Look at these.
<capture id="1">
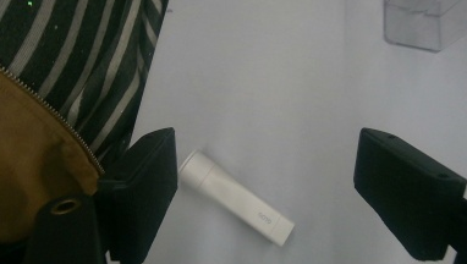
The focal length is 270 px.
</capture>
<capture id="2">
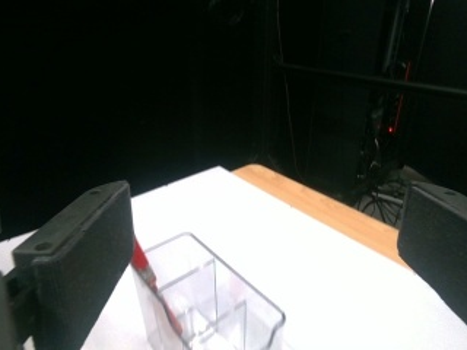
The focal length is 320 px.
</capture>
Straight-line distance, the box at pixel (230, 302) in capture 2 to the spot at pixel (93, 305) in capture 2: 21 centimeters.
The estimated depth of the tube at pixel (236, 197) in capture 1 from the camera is 18 centimeters.
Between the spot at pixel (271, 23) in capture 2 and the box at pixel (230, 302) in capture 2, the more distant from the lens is the spot at pixel (271, 23) in capture 2.
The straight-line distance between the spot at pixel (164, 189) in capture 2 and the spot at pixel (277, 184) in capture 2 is 23 centimeters.
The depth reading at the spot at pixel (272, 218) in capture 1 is 18 centimeters.
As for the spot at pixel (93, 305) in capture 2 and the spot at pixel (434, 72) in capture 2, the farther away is the spot at pixel (434, 72) in capture 2.
